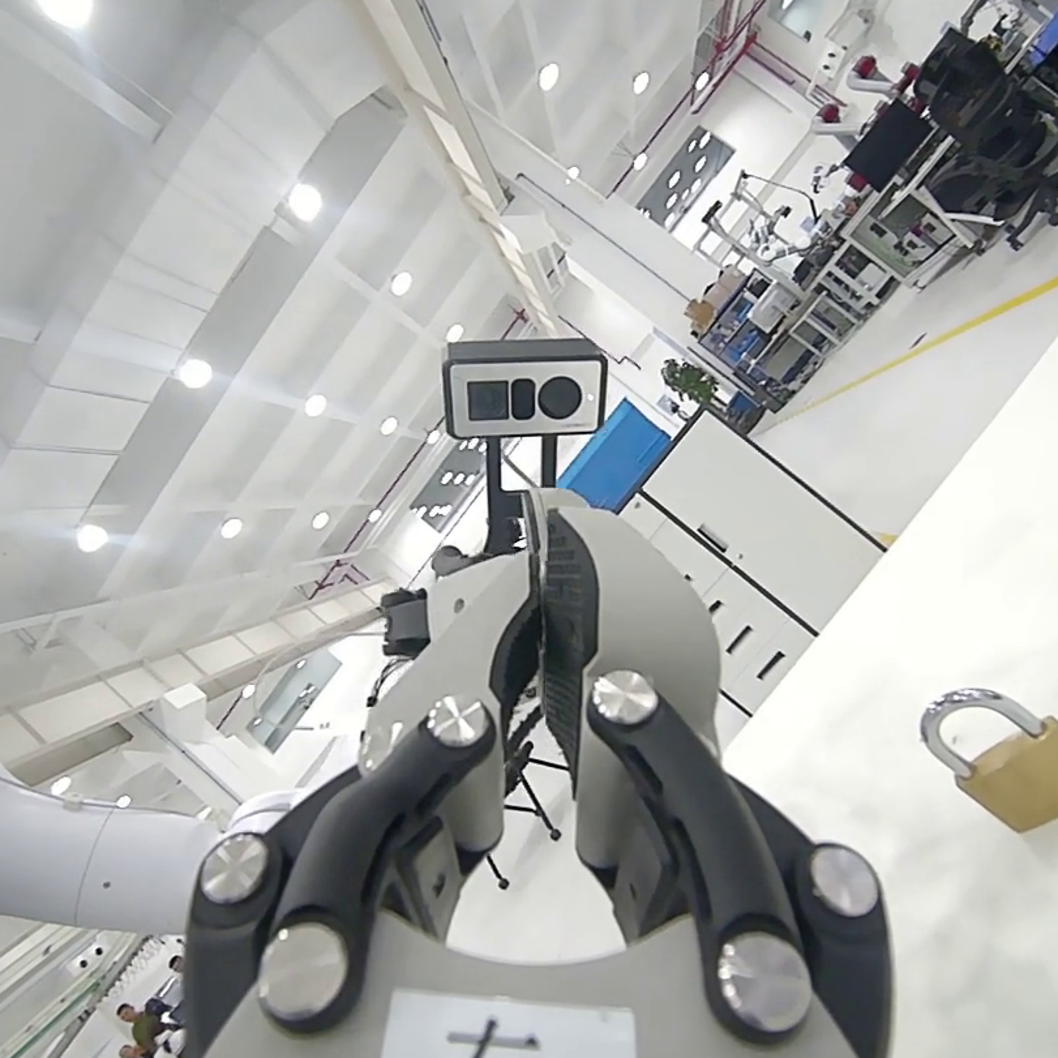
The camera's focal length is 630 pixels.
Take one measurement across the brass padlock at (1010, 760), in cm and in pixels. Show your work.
True size ≈ 4.1 cm
Edges: (978, 802), (1043, 718)
Apparent size = sqrt((1043 - 978)^2 + (802 - 718)^2) = 106 px
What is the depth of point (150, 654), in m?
5.09
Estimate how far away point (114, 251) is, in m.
2.73
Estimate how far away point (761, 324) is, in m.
5.25
